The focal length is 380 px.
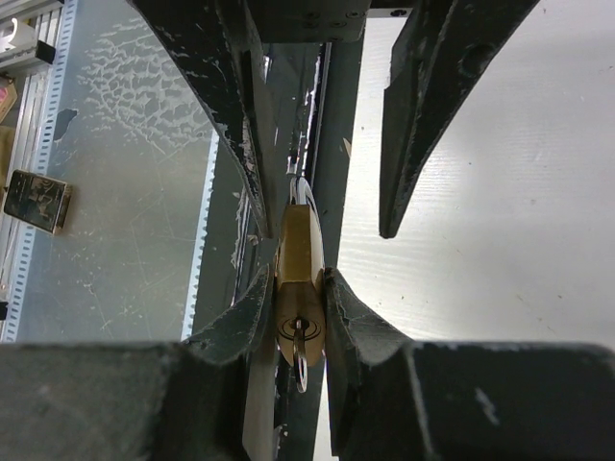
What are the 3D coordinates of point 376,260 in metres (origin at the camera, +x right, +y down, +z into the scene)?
(0.060, 0.025, 0.326)

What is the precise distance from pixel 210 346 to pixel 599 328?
0.28 metres

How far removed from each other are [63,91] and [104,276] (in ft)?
1.05

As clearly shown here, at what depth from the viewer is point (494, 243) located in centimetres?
28.5

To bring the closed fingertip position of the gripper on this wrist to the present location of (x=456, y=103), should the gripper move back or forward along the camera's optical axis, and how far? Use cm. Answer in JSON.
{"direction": "back", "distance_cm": 4.6}

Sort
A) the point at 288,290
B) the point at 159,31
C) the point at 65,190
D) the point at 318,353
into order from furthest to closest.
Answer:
the point at 65,190
the point at 318,353
the point at 288,290
the point at 159,31

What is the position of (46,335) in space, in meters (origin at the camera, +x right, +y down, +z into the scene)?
(-0.375, 0.150, 0.534)

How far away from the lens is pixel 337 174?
360 millimetres

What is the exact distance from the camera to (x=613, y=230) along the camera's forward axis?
0.826 ft

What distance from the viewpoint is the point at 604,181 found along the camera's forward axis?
0.843ft

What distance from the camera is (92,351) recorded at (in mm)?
34

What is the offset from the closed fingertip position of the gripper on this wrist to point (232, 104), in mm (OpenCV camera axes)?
(-19, -53, -44)

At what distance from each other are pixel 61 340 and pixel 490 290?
21.39 inches

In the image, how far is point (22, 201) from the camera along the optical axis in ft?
1.91

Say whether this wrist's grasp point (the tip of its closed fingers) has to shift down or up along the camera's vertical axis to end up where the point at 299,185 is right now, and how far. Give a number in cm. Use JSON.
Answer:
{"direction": "up", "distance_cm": 3.7}

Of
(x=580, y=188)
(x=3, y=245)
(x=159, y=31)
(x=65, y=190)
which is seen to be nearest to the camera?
(x=159, y=31)

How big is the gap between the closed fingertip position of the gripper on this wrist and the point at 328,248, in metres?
0.21

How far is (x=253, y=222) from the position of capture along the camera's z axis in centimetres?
38.9

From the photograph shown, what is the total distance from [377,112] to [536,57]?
0.423 feet

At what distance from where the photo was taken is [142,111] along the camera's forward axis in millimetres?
492

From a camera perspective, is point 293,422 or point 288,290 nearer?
point 288,290

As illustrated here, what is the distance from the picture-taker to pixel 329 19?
0.413 ft

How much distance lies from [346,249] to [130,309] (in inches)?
11.41

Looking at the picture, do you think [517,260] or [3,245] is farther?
[3,245]

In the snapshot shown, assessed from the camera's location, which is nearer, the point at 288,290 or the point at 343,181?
the point at 288,290

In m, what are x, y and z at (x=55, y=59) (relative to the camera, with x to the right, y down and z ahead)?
(-0.417, -0.286, 0.614)

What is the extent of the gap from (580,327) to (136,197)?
0.47 meters
